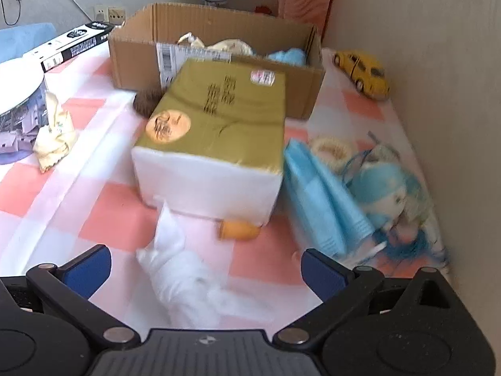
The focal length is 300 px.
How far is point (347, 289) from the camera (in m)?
0.076
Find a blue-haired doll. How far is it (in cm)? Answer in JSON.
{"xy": [384, 194], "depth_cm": 19.2}
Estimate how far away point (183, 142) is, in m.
0.184
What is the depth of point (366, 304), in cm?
7.1
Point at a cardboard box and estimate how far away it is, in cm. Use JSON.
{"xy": [138, 55], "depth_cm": 28.6}
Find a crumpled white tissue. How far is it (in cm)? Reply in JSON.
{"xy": [186, 274], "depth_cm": 14.9}
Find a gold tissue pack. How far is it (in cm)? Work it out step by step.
Pixel: (217, 131)
Endpoints: (146, 124), (283, 154)
Apparent size = √((283 − 146)² + (154 − 124)²) = 140 px
Physical size ≈ 9.3 cm
Depth = focal length × physical size / apparent size = 300 × 9.3 / 140 = 19.9 cm
